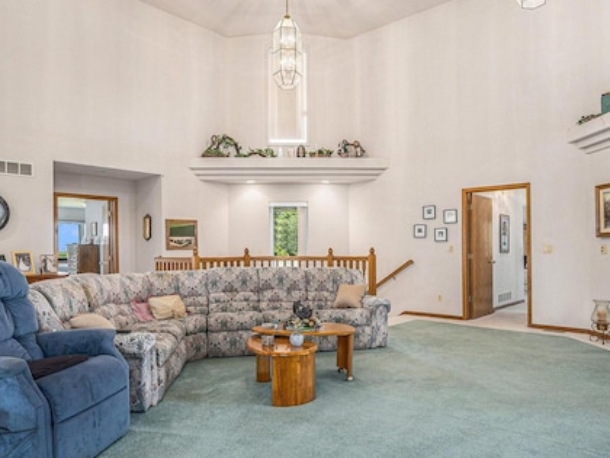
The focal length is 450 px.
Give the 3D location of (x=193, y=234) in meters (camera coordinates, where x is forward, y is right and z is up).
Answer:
(8.90, -2.20, -0.13)

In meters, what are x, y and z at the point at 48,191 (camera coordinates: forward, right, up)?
(6.92, -3.91, 0.56)

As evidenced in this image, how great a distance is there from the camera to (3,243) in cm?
641

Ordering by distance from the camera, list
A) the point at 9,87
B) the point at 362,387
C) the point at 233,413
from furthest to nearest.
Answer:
the point at 9,87 → the point at 362,387 → the point at 233,413

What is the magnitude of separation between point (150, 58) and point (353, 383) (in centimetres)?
699

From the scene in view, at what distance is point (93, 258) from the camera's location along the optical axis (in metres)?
8.60

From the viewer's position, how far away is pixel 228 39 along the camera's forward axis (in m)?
9.66

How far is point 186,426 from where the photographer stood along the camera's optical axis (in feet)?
10.4

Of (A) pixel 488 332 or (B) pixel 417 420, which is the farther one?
(A) pixel 488 332

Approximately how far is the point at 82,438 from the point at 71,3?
713 cm

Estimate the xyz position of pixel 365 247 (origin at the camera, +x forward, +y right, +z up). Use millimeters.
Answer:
(9444, 1280, -415)

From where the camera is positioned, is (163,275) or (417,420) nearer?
(417,420)

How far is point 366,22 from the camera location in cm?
908

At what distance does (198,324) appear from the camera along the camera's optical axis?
523cm

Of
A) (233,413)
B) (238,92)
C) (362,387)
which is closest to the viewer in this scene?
(233,413)

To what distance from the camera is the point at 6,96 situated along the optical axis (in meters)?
6.53

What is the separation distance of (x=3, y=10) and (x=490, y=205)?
28.1ft

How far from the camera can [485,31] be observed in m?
7.78

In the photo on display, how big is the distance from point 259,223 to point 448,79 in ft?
15.3

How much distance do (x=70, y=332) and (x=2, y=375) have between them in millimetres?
961

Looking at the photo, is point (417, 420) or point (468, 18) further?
point (468, 18)

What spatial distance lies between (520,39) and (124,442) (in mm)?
7850

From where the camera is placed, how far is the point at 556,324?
6794 mm
